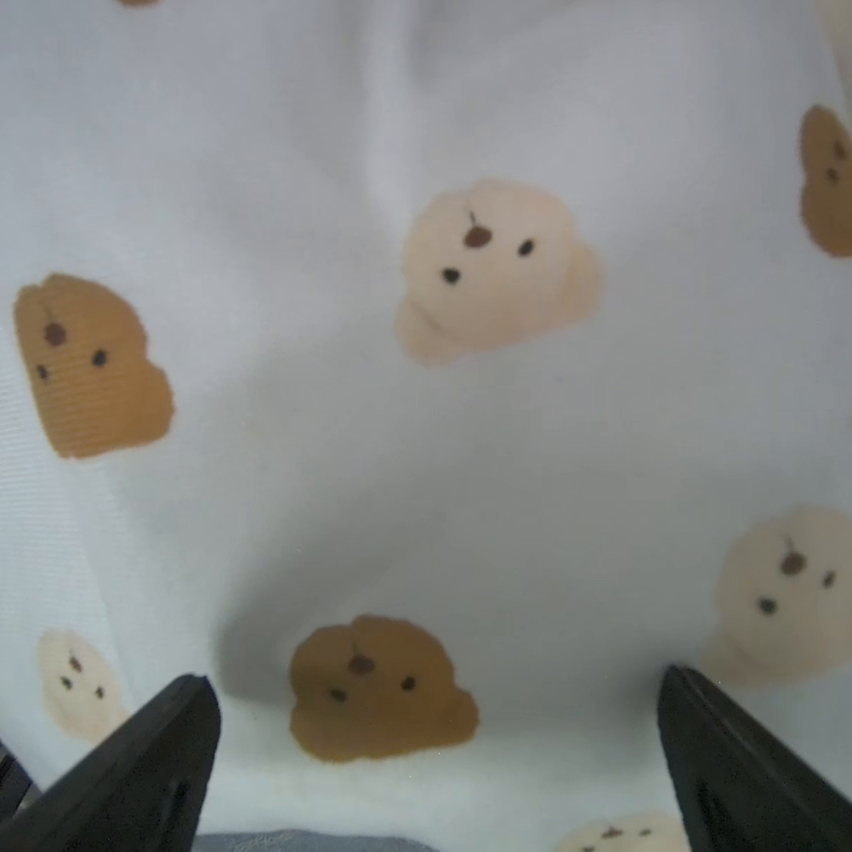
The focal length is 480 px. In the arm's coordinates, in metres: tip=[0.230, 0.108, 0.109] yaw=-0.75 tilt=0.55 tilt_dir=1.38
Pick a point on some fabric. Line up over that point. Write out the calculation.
Fabric: at (388, 368)
Where the gripper would land: (447, 686)
Offset right in the image ~ -0.008 m
Offset up in the image ~ 0.060 m
Image right, in the arm's axes = (cos(yaw), sin(yaw)) = (cos(-0.75), sin(-0.75)) = (0.732, -0.682)
Image up, in the arm's axes = (-sin(yaw), cos(yaw)) = (0.682, 0.732)
Move = offset right * image right + offset up * image up = -0.008 * (0.732, -0.682) + 0.060 * (0.682, 0.732) = (0.035, 0.049) m
Goal = tip + move = (0.230, 0.108) + (0.035, 0.049) = (0.265, 0.157) m
Length of the move = sqrt(0.035**2 + 0.049**2) = 0.060 m
Already lined up (within 0.02 m)? 0.060 >= 0.02, so no
